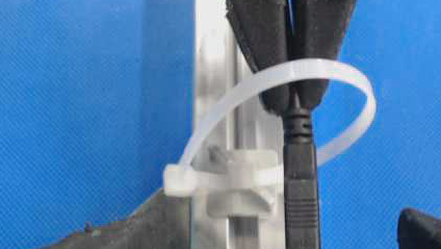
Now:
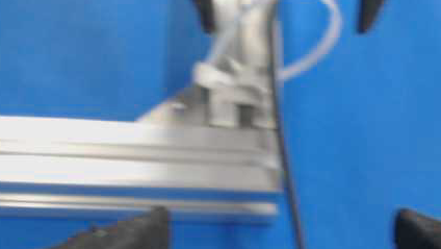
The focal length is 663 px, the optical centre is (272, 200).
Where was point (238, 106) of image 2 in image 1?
[236, 218]
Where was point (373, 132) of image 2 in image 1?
[436, 212]
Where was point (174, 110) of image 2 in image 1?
hidden
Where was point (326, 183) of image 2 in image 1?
out of view
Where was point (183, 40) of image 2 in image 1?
[164, 89]
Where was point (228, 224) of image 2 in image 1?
out of view
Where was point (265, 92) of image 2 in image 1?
[274, 195]
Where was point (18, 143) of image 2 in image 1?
out of view
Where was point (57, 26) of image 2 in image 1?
out of view
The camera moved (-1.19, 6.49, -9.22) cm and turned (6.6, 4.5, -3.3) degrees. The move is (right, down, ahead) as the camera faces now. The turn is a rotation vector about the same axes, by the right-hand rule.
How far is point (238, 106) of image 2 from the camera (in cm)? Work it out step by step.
In image 1: (236, 218)
Lens distortion: small
Corrected for the turn = (236, 218) rotated by (-6.6, -4.5, 3.3) degrees = (180, 292)
Shift in y = 292 - 106 = 186 px
Pixels from centre = 292 - 200 = 92 px
Depth = (focal length * move down - pixels from centre * move ahead) / shift = (663 * 6.49 - 92 * (-9.22)) / 186 = (4302.87 - (-848.24)) / 186 = 5151.11 / 186 = 27.7 cm
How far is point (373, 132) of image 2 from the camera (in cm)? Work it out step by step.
In image 1: (436, 212)
Lens distortion: small
Corrected for the turn = (436, 212) rotated by (-6.6, -4.5, 3.3) degrees = (380, 296)
Shift in y = 296 - 132 = 164 px
Pixels from centre = 296 - 200 = 96 px
Depth = (focal length * move down - pixels from centre * move ahead) / shift = (663 * 6.49 - 96 * (-9.22)) / 164 = (4302.87 - (-885.12)) / 164 = 5187.99 / 164 = 31.6 cm
